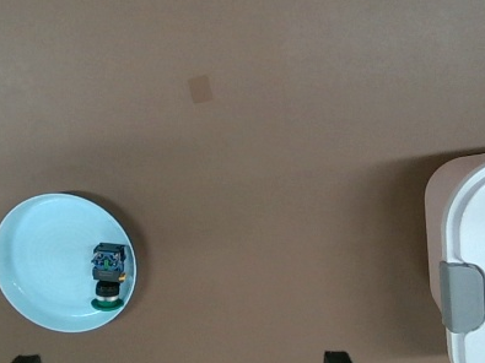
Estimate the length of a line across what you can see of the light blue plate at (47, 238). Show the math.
Physical size ≈ 18.0 cm
Edge pixels: (64, 194), (64, 331)
Apparent size = 331 - 194 = 137 px
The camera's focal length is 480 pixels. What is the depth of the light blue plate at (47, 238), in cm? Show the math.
Distance = focal length × physical size / apparent size = 480 × 18.0 / 137 = 63.1 cm
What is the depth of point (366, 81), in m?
0.529
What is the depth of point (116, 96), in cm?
55.8
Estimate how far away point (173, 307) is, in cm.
60.7
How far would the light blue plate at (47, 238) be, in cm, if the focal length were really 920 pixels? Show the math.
Distance = focal length × physical size / apparent size = 920 × 18.0 / 137 = 120.9 cm
